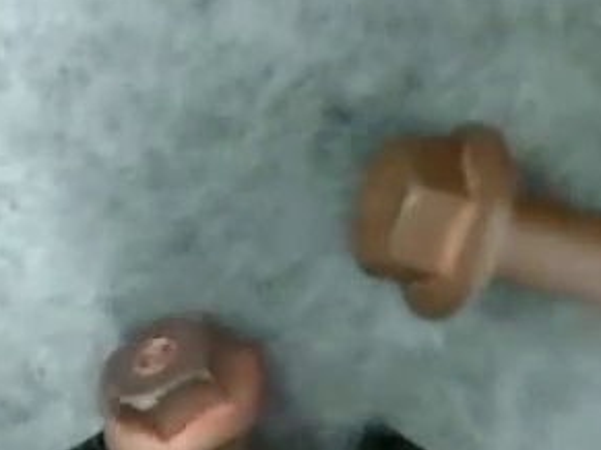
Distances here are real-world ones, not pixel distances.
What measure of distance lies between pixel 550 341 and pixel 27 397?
2.59 inches

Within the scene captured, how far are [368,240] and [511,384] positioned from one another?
0.110ft

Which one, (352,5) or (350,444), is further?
(350,444)

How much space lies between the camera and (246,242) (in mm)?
109

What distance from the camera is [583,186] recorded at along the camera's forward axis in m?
0.11

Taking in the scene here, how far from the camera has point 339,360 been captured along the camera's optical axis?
116 mm

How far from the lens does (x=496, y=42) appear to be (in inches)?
3.99

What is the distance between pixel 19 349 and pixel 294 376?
0.04m

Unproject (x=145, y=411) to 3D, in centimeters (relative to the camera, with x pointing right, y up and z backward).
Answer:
(-1.7, -2.0, -10.0)

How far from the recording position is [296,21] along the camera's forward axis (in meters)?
0.10

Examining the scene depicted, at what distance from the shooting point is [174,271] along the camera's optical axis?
11.0 centimetres

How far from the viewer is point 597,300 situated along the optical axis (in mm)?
103

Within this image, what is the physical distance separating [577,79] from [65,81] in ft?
0.18

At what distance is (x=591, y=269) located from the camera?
100 millimetres

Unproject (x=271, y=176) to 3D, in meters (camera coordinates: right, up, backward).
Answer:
(-0.003, 0.005, -0.106)

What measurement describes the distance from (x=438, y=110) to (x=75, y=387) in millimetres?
56

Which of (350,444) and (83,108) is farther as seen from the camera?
(350,444)

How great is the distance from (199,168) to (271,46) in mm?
16

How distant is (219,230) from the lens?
0.355 ft

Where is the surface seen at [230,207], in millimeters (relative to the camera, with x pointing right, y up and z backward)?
(-8, 2, -107)
